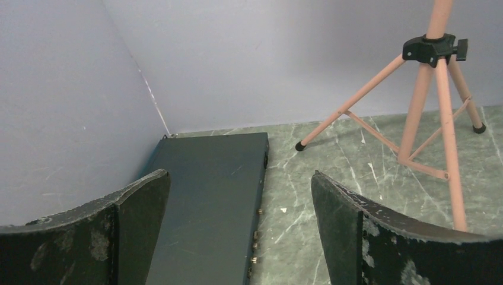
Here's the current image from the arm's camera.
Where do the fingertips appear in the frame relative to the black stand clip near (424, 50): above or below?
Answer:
below
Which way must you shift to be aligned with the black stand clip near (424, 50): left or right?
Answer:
right
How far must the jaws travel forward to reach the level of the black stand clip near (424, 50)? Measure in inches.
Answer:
8.9 in
